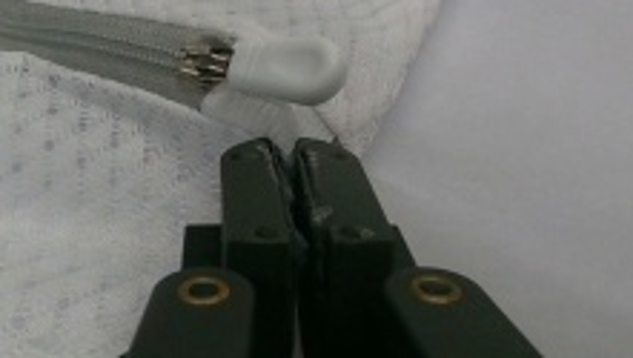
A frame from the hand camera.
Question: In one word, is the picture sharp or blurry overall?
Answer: Blurry

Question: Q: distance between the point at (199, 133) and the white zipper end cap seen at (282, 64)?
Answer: Approx. 1.0 in.

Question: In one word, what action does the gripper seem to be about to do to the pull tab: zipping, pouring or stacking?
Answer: Zipping

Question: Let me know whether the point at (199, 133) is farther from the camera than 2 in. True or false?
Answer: True.

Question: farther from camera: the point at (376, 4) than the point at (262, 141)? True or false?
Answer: True.

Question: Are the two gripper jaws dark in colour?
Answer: Yes, they are dark.

